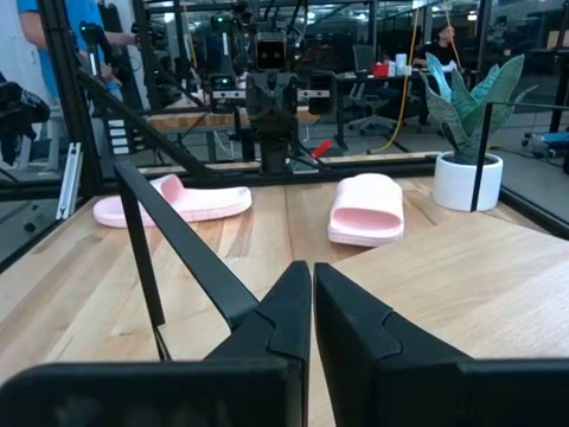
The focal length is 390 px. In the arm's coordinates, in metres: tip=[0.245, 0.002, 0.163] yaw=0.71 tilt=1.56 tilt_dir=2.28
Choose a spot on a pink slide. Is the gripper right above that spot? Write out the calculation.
Pink slide: at (368, 206)
Spot straight below the gripper: below the picture
Gap right in the picture ~ 0.097 m
Gap up in the picture ~ 0.384 m
Picture right, in the arm's axes = (cos(yaw), sin(yaw)) = (cos(0.71), sin(0.71)) = (0.758, 0.652)
Picture up, in the arm's axes = (-sin(yaw), cos(yaw)) = (-0.652, 0.758)
Move = gap right * picture right + gap up * picture up = 0.097 * (0.758, 0.652) + 0.384 * (-0.652, 0.758) = (-0.177, 0.354) m
Goal = tip + move = (0.245, 0.002) + (-0.177, 0.354) = (0.068, 0.356) m
Length of the move = sqrt((-0.177)**2 + 0.354**2) = 0.396 m
Lined up (within 0.02 m)? 0.396 >= 0.02, so no
